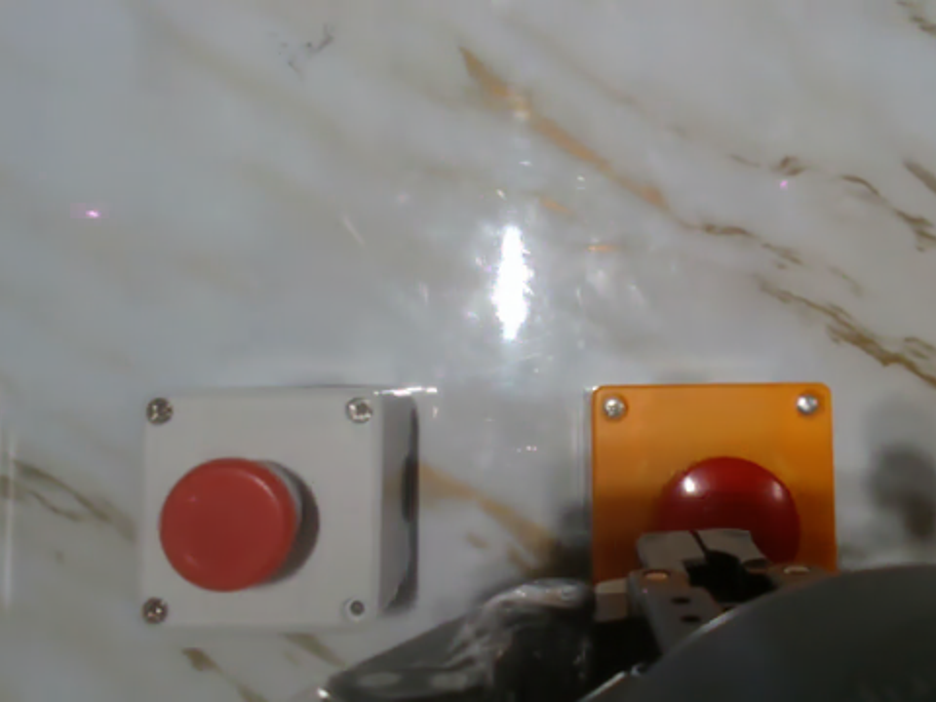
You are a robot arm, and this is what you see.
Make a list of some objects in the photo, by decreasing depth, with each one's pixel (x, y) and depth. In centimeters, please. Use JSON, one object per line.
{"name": "orange push button box", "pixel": [757, 459], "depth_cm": 26.2}
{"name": "white push button box", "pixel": [283, 507], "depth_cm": 23.3}

